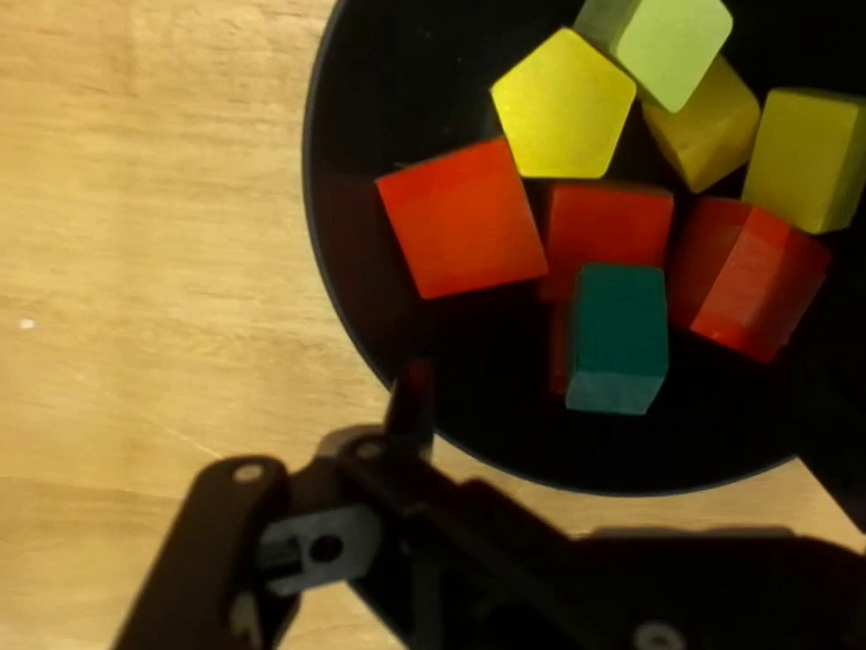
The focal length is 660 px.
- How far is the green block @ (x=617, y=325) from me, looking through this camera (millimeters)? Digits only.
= 178
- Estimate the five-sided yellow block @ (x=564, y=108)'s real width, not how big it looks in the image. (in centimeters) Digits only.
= 3.6
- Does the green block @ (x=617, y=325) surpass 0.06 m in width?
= nope
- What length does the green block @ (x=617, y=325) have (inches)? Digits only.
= 1.6
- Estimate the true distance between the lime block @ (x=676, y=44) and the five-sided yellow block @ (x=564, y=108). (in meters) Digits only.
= 0.033
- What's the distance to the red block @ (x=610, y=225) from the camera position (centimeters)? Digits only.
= 19.7
